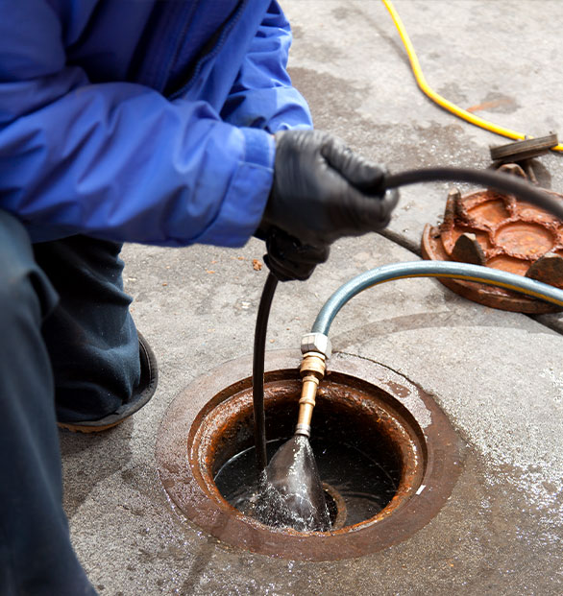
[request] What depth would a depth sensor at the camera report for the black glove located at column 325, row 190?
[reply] Looks like 1.02 m.
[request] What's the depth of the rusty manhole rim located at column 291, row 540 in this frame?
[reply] Looks like 1.27 m.
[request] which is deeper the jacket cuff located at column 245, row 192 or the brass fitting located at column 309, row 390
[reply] The more distant is the brass fitting.
